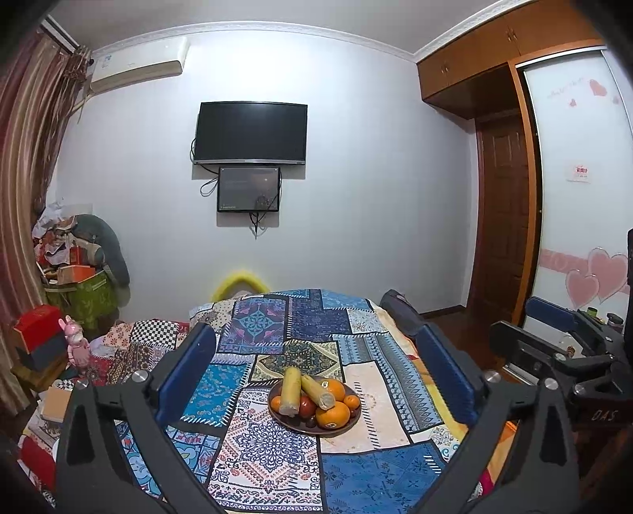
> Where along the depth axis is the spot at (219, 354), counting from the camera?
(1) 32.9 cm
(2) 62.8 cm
2
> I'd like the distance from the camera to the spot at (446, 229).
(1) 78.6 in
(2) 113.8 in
1
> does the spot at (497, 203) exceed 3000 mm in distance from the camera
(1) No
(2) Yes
1
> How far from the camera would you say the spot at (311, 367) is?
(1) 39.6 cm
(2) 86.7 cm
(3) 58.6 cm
3
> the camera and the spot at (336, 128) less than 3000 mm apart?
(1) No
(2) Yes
2
